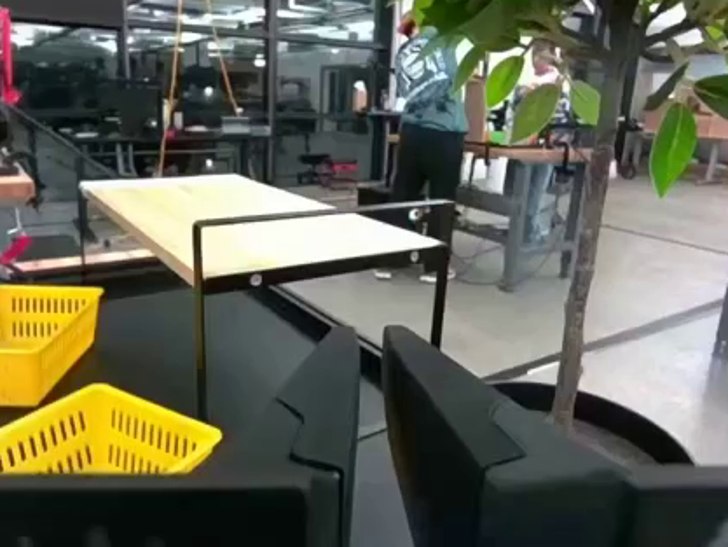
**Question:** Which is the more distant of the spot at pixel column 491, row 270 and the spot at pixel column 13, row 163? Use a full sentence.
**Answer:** Of the spot at pixel column 491, row 270 and the spot at pixel column 13, row 163, the one sitting further away is the spot at pixel column 491, row 270.

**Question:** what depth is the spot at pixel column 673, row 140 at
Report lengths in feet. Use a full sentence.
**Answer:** The distance between the lens and the spot at pixel column 673, row 140 is 0.7 feet.

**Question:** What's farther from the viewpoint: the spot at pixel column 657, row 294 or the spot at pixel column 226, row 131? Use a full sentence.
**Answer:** Between the spot at pixel column 657, row 294 and the spot at pixel column 226, row 131, the more distant from the lens is the spot at pixel column 226, row 131.

